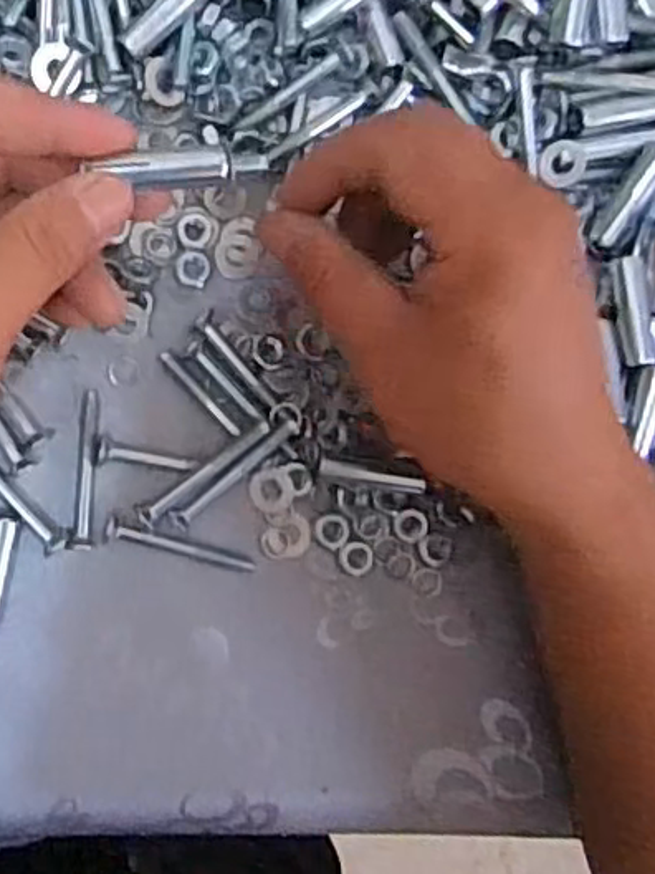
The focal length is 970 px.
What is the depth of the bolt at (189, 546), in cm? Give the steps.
Endpoints: (105, 527), (256, 564)
True span ≈ 5.6 cm
Apparent span = sqrt((256 - 105)^2 + (564 - 527)^2) = 155 px
Distance from the camera = focal length * true span / apparent span = 970 * 5.6 / 155 = 35.0 cm
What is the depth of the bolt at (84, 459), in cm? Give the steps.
Endpoints: (90, 388), (80, 548)
True span ≈ 5.6 cm
Apparent span = sqrt((90 - 80)^2 + (548 - 388)^2) = 160 px
Distance from the camera = focal length * true span / apparent span = 970 * 5.6 / 160 = 34.0 cm
